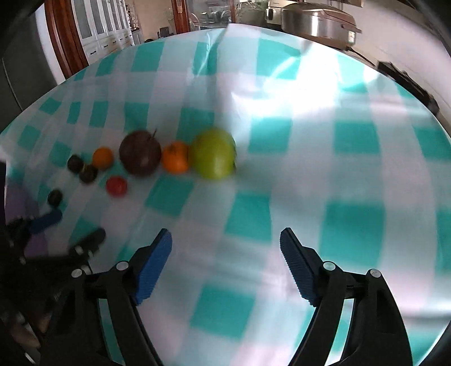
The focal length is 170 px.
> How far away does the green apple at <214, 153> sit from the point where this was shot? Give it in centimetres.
22.0cm
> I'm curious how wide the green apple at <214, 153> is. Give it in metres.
0.067m
